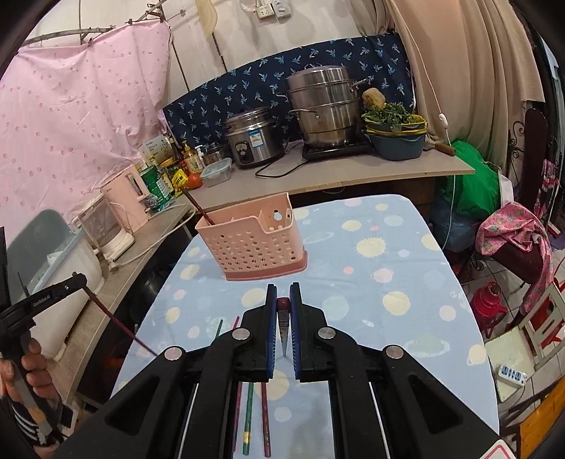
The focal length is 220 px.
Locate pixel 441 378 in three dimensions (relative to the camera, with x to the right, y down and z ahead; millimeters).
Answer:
(206, 185, 183)

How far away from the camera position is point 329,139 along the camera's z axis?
0.763 meters

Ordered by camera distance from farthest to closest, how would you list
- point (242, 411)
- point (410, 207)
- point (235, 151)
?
point (235, 151) > point (410, 207) > point (242, 411)

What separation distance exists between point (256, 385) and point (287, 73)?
122.2 cm

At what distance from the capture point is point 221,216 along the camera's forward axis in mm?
442

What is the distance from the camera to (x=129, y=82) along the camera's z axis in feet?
2.369

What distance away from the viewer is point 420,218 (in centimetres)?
44.8

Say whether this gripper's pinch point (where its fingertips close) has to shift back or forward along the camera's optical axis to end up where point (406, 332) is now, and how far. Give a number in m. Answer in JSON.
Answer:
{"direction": "forward", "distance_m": 0.131}

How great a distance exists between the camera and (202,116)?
1.095 metres

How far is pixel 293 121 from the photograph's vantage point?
1.084m

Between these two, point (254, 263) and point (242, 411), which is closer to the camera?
point (242, 411)

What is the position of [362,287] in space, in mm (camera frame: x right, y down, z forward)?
(135, 86, 351)

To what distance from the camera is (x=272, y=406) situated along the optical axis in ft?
0.768

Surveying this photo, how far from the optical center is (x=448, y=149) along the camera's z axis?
23.90 inches

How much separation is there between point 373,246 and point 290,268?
17.5cm

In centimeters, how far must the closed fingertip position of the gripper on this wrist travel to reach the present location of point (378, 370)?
7.8

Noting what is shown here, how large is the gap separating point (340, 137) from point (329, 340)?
826mm

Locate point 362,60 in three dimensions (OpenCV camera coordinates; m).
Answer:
(0.397, -0.890, 0.779)

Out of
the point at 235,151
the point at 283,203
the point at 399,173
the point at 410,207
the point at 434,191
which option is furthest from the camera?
the point at 235,151

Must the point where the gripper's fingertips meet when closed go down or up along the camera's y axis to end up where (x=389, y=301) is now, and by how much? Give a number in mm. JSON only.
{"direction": "down", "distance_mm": 67}

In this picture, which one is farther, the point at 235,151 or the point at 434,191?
the point at 235,151

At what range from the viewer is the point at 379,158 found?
714 mm

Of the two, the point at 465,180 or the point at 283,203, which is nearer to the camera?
the point at 283,203

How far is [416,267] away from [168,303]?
542mm

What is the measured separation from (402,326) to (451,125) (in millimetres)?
1065

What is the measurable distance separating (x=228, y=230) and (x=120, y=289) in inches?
14.66

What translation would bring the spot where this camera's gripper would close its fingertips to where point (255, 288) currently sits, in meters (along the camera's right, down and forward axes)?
(-0.058, 0.067, 0.299)
